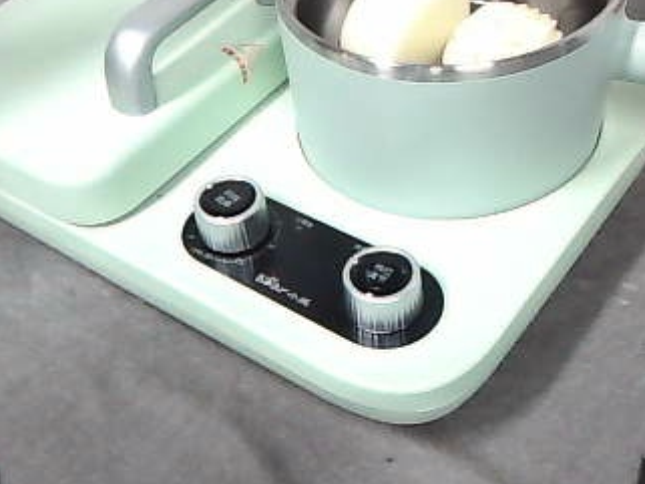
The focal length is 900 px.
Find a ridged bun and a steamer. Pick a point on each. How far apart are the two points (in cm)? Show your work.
Ridged bun: pixel (499, 35), depth ≈ 39.7 cm
Steamer: pixel (463, 95), depth ≈ 36.6 cm
Difference in the image plane ≈ 3.9 cm
Depth difference = 39.7 - 36.6 = 3.1 cm
Distance = sqrt(difference in the image plane^2 + depth difference^2) = sqrt(3.9^2 + 3.1^2) = 5.0 cm
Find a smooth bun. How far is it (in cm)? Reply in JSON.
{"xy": [402, 15], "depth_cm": 41.4}
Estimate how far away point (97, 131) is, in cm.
43.6
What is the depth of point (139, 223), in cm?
43.6
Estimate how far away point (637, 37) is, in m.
0.394
